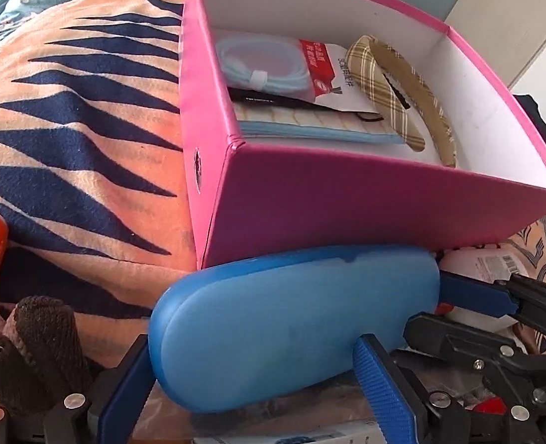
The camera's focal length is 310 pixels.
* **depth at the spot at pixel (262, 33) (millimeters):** 262
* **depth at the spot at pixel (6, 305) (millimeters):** 118
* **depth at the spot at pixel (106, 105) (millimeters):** 203
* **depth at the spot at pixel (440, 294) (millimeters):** 160
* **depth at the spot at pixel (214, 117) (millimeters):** 91
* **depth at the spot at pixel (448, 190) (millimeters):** 113
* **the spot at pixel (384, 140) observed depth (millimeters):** 241
